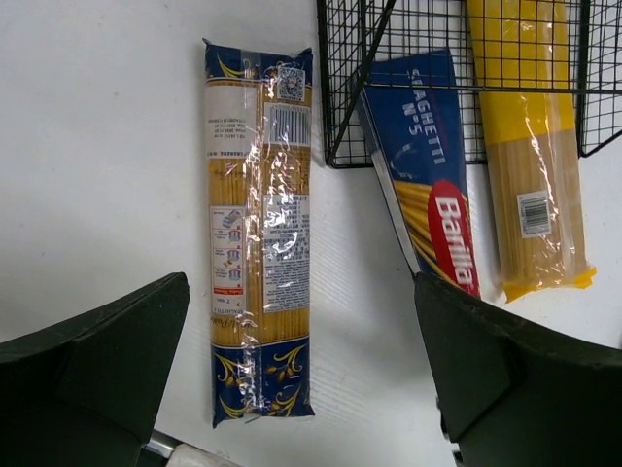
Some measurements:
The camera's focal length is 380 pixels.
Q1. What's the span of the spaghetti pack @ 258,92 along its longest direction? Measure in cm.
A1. 26.4

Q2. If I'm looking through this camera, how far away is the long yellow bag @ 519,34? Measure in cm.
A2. 30.0

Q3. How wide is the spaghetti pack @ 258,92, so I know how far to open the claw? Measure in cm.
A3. 7.2

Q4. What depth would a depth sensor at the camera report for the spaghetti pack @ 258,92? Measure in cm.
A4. 26.3

